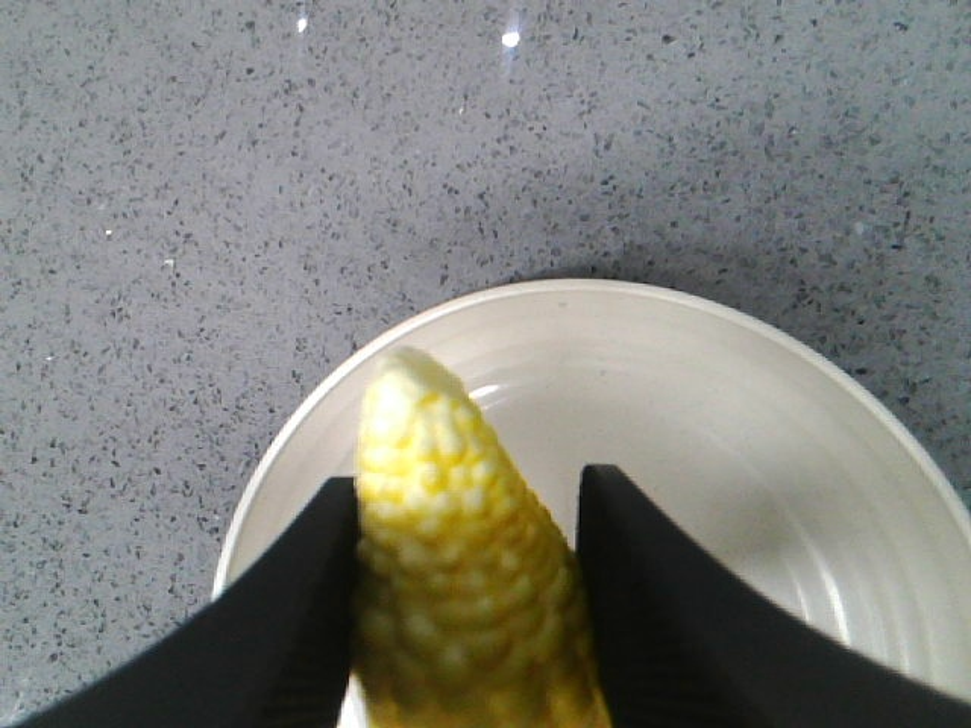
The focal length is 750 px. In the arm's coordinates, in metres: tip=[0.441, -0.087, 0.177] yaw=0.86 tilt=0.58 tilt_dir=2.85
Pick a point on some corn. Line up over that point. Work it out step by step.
Corn: at (471, 607)
Where the gripper would land: (470, 520)
Offset right in the picture ≈ 0.004 m
Offset up in the picture ≈ -0.010 m
Picture right, in the arm's axes = (cos(yaw), sin(yaw)) = (cos(0.86), sin(0.86)) = (0.652, 0.758)
Picture up, in the arm's axes = (-sin(yaw), cos(yaw)) = (-0.758, 0.652)
Move = offset right * picture right + offset up * picture up = 0.004 * (0.652, 0.758) + (-0.010) * (-0.758, 0.652) = (0.010, -0.003) m
Goal = tip + move = (0.441, -0.087) + (0.010, -0.003) = (0.451, -0.090) m
Length of the move = sqrt(0.010^2 + (-0.003)^2) = 0.010 m
Lined up already (within 0.02 m)? 0.010 < 0.02, so yes
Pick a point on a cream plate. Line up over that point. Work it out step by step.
Cream plate: at (750, 439)
Where the gripper would land: (470, 520)
Offset right in the picture ≈ 0.054 m
Offset up in the picture ≈ 0.014 m
Picture right, in the arm's axes = (cos(yaw), sin(yaw)) = (cos(0.86), sin(0.86)) = (0.652, 0.758)
Picture up, in the arm's axes = (-sin(yaw), cos(yaw)) = (-0.758, 0.652)
Move = offset right * picture right + offset up * picture up = 0.054 * (0.652, 0.758) + 0.014 * (-0.758, 0.652) = (0.025, 0.050) m
Goal = tip + move = (0.441, -0.087) + (0.025, 0.050) = (0.466, -0.037) m
Length of the move = sqrt(0.025^2 + 0.050^2) = 0.056 m
Lined up already (within 0.02 m)? 0.056 >= 0.02, so no
